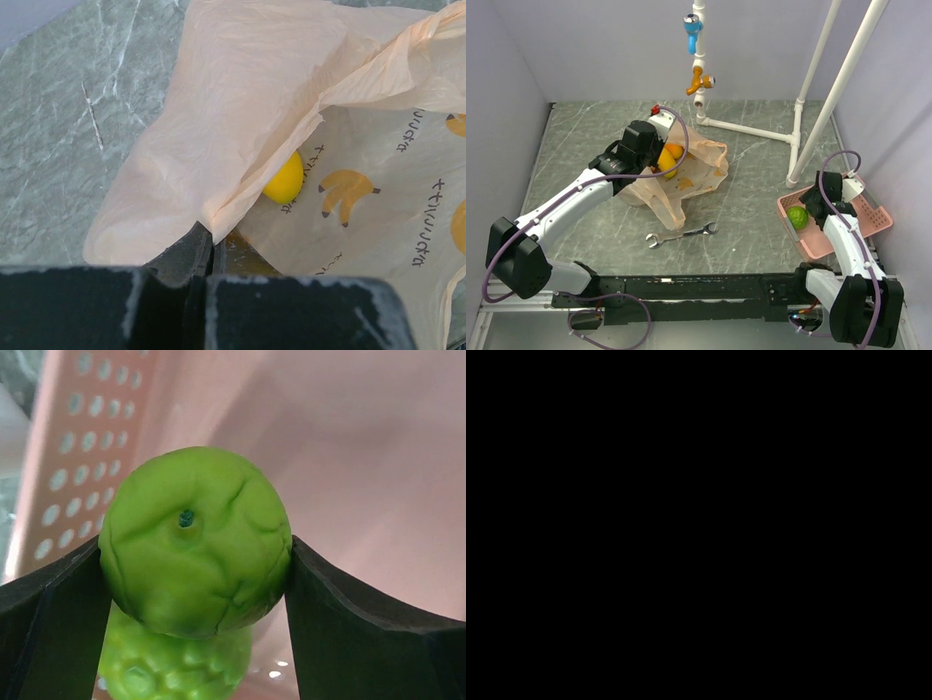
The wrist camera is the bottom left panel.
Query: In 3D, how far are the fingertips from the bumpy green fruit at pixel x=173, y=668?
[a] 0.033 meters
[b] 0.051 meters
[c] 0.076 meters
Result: [b]
